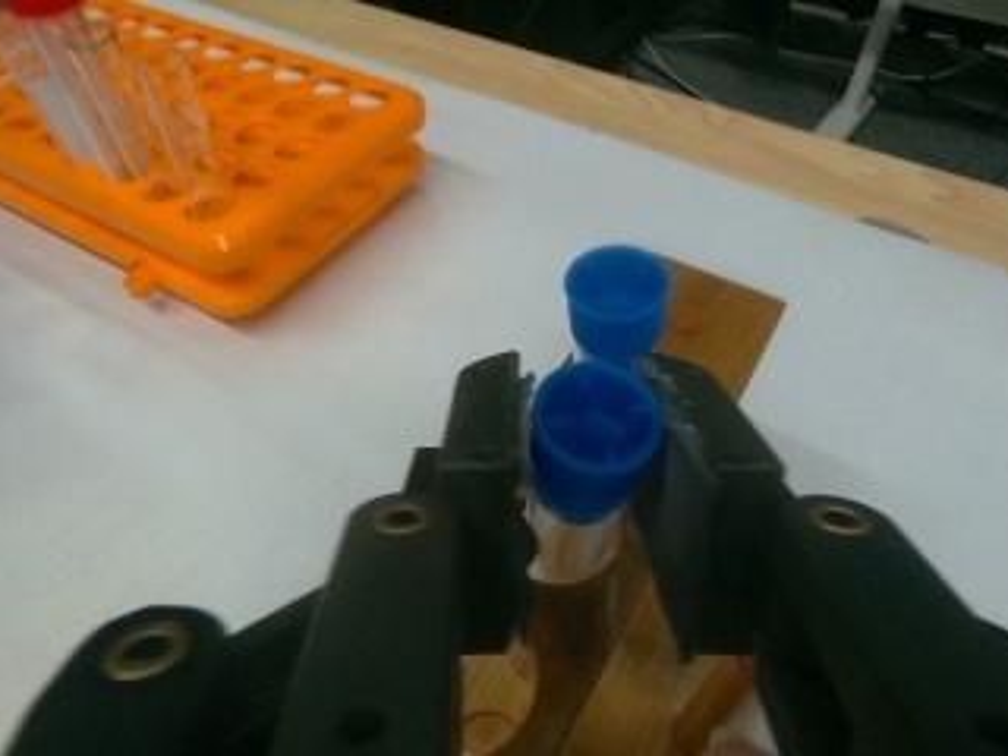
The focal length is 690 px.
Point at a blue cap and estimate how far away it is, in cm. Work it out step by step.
Position in the image: (593, 401)
Opposite edges: (595, 363), (595, 518)
Apparent size = 518 − 363 = 155 px
Actual size ≈ 2.0 cm
Depth = focal length × actual size ÷ apparent size = 690 × 2.0 ÷ 155 = 8.9 cm
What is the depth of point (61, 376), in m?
0.255
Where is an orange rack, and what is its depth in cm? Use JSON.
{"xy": [316, 124], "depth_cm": 28.1}
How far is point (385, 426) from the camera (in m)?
0.238
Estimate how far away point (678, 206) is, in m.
0.316
